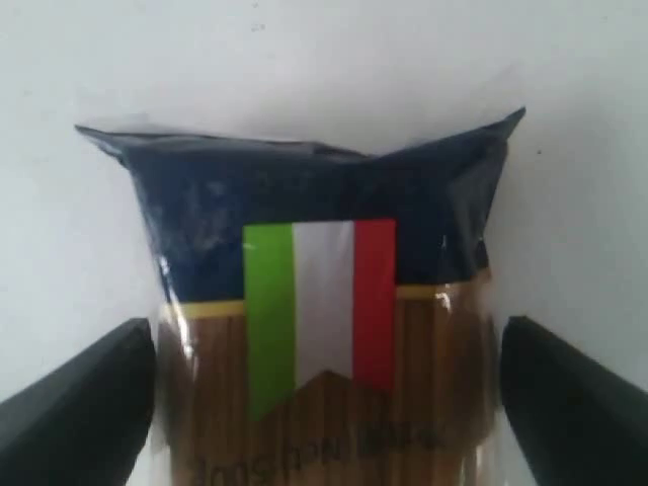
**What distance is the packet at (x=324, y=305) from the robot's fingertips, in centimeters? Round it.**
3

